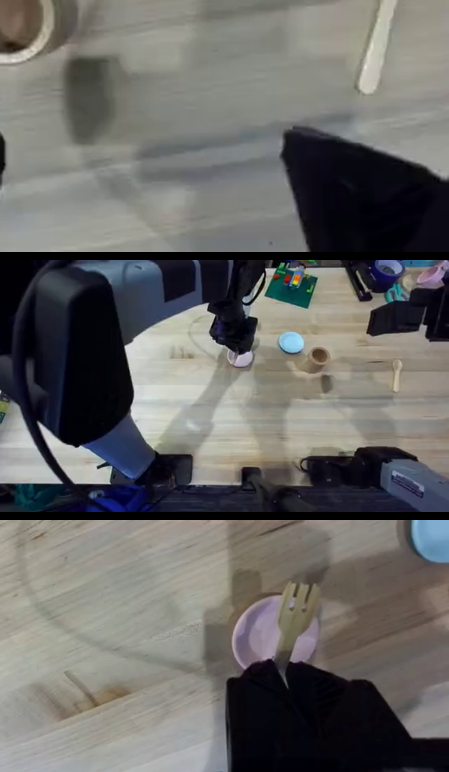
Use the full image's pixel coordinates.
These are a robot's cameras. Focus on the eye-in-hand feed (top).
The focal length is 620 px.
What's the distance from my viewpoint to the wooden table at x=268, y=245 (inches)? 17.9 inches
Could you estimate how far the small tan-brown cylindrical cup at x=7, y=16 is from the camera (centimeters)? 36.6 centimeters
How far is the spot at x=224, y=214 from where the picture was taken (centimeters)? 44.6 centimeters
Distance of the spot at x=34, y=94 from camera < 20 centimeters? No
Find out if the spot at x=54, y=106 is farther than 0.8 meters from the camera No
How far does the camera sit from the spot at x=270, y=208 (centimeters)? 45.1 centimeters
